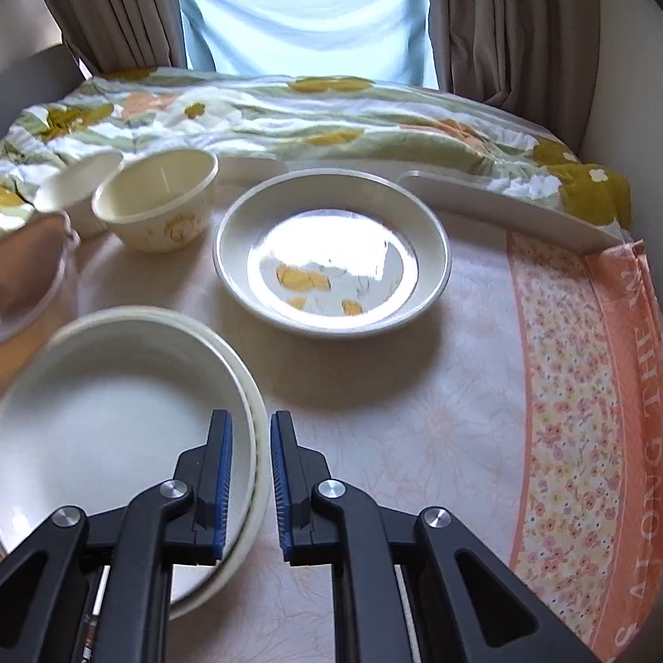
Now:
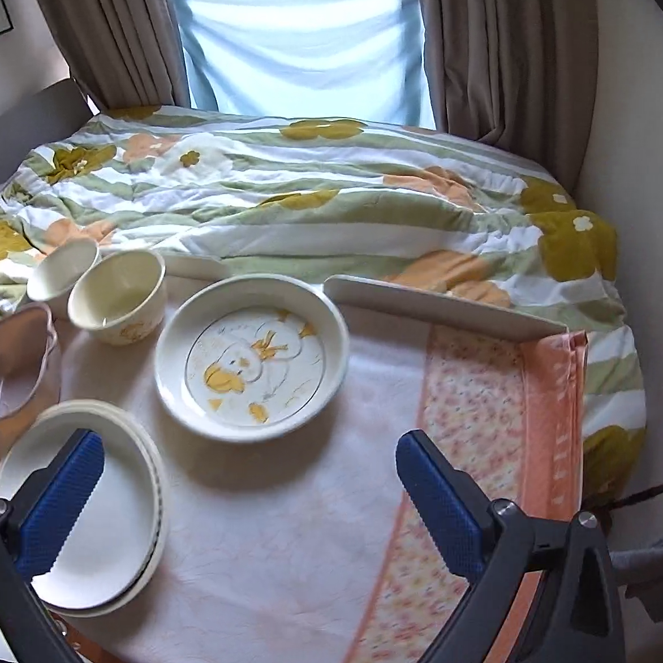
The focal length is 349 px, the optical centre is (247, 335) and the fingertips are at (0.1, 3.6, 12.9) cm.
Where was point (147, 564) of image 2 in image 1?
[244, 524]
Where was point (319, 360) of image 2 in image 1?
[410, 256]
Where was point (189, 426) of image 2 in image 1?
[277, 322]
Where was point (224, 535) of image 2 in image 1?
[337, 468]
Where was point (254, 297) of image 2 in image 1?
[321, 196]
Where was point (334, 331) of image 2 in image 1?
[423, 224]
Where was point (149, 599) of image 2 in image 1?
[235, 583]
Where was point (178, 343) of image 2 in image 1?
[238, 242]
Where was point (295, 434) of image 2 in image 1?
[407, 330]
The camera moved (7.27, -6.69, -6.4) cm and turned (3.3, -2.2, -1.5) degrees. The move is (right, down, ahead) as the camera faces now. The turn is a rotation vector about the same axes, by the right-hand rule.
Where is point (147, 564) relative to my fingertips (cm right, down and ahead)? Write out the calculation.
Match in image 1: (244, 524)
Lens distortion: too large to triangulate
Depth by eye ≈ 20.0 cm
Right of the camera ≈ -7.1 cm
Down from the camera ≈ 16.2 cm
Offset = (right, down, depth) - fingertips = (-7.1, 16.2, 20.0) - (0.1, 3.6, 12.9) = (-7.2, 12.6, 7.1) cm
Would the fingertips close on that exact spot? no
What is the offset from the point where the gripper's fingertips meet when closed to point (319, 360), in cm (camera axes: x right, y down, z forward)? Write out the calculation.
Match in image 1: (410, 256)
Lens distortion: too large to triangulate
Depth by eye ≈ 31.4 cm
Right of the camera ≈ 6.6 cm
Down from the camera ≈ 2.4 cm
Offset = (right, down, depth) - fingertips = (6.6, 2.4, 31.4) - (0.1, 3.6, 12.9) = (6.5, -1.2, 18.5) cm
Would the fingertips close on that exact spot? no
